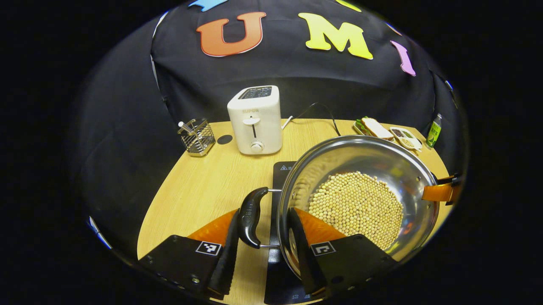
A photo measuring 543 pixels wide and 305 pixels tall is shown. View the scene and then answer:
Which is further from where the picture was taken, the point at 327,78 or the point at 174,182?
the point at 327,78

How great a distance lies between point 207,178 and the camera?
0.32 meters

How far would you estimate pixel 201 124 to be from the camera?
14.00 inches

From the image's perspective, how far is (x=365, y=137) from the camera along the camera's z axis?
19.7 centimetres

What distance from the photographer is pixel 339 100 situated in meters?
0.55

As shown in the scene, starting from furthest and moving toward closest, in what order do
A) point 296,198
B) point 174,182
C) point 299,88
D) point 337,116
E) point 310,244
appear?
1. point 337,116
2. point 299,88
3. point 174,182
4. point 296,198
5. point 310,244

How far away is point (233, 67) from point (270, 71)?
0.17m

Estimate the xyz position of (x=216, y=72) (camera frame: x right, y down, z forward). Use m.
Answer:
(-0.250, -0.424, 0.464)

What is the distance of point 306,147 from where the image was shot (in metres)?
0.40

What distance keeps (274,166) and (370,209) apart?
0.694ft

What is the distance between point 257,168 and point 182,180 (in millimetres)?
222

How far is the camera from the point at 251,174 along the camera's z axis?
1.086 ft

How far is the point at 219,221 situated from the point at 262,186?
195 mm

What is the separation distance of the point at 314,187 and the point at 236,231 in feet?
0.47

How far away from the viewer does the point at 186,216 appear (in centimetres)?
23.4

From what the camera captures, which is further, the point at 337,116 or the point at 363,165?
the point at 337,116

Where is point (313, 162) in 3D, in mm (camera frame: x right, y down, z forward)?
(59, 11, 183)

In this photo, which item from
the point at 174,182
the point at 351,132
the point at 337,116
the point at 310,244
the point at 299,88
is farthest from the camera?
the point at 337,116

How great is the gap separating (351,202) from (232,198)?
237 millimetres

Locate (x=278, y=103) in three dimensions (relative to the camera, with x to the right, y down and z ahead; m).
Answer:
(0.018, -0.143, 0.306)

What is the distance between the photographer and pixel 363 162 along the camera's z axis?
213mm

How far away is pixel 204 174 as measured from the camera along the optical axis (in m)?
0.34

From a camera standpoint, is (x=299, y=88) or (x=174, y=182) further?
(x=299, y=88)
